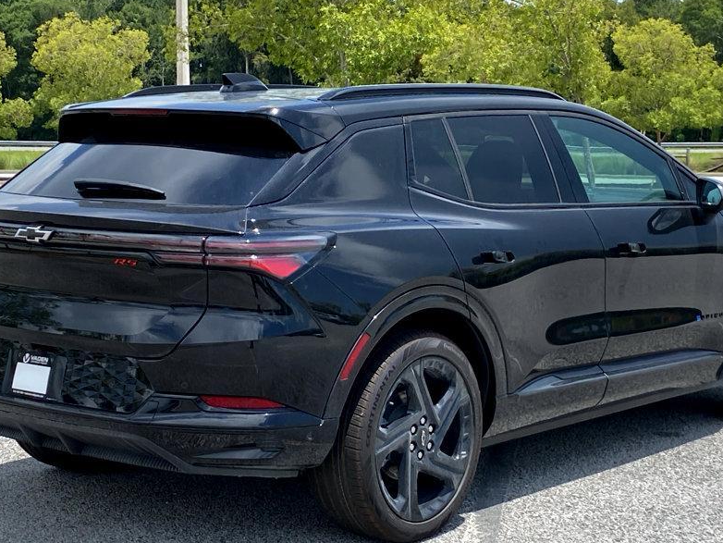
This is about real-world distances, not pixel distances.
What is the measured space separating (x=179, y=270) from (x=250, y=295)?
0.82 ft

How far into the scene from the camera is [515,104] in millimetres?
5555

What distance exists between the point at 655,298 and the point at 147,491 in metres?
2.50

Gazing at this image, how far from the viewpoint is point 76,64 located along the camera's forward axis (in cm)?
6477

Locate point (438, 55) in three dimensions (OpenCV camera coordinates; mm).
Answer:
(2226, -6210, 35913)

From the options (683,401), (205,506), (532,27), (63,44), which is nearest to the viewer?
(205,506)

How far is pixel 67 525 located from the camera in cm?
480

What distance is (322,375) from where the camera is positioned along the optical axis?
13.9 ft

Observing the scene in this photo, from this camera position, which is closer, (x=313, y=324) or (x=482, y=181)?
(x=313, y=324)

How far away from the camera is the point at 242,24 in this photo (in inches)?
1189

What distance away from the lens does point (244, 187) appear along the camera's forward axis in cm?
433

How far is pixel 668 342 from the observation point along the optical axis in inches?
236

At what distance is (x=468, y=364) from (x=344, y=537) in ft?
2.66

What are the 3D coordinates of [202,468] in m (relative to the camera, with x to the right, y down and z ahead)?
(-0.54, 0.67, 4.24)

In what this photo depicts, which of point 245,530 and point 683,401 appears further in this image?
point 683,401

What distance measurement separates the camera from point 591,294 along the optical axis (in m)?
5.43

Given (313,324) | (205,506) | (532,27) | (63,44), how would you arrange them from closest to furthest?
(313,324)
(205,506)
(532,27)
(63,44)

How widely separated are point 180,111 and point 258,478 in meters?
1.81

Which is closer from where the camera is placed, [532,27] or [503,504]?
[503,504]

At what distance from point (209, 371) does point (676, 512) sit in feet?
6.88

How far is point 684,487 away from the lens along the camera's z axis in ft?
17.8

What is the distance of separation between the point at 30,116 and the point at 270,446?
55379mm

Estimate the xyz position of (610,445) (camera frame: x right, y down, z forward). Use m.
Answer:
(1.25, 0.87, 6.23)
